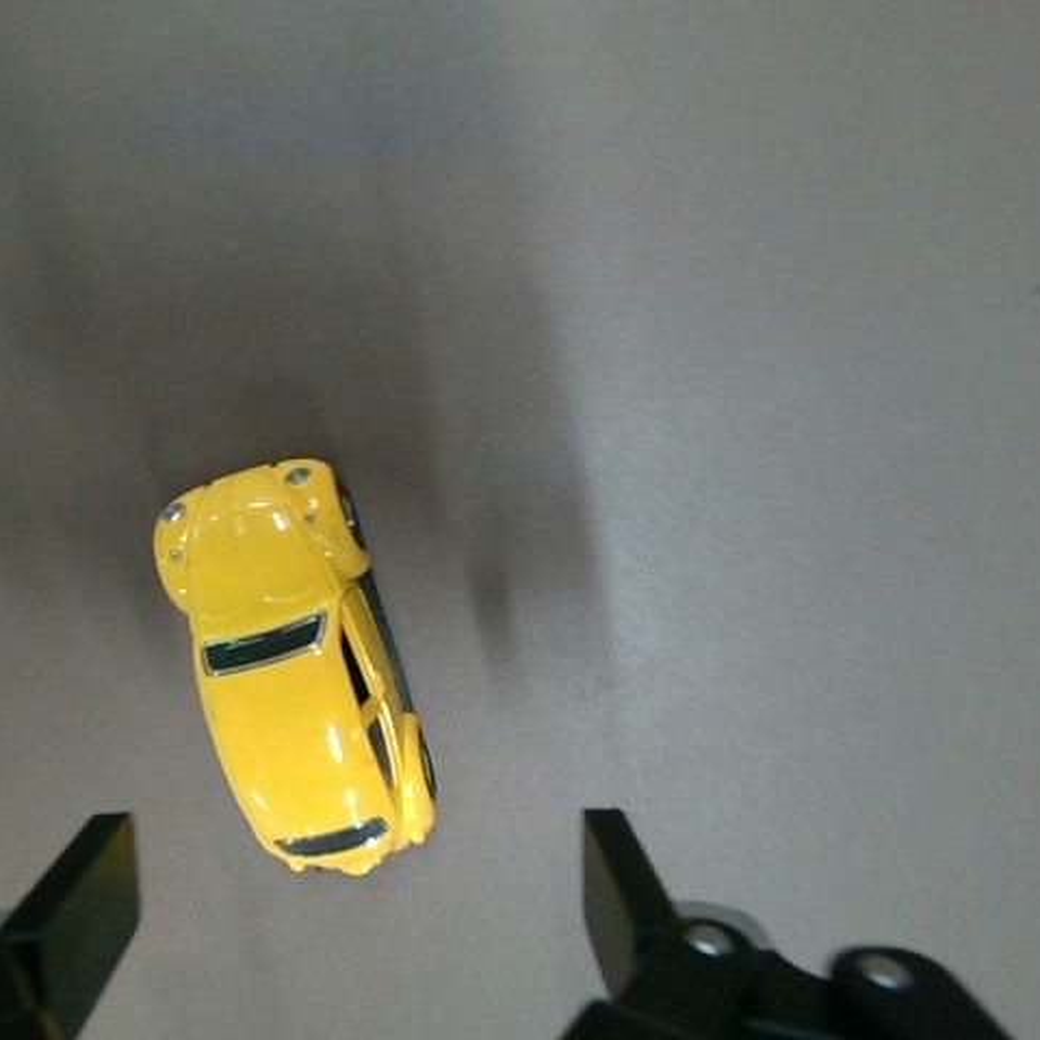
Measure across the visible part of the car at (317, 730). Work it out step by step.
Actual size ≈ 9.3 cm
Endpoints: (235, 473), (363, 873)
Apparent size = √((363 - 235)² + (873 - 473)²) = 420 px
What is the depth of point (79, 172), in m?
0.198
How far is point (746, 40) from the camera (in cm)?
18.7
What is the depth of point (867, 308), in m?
0.196
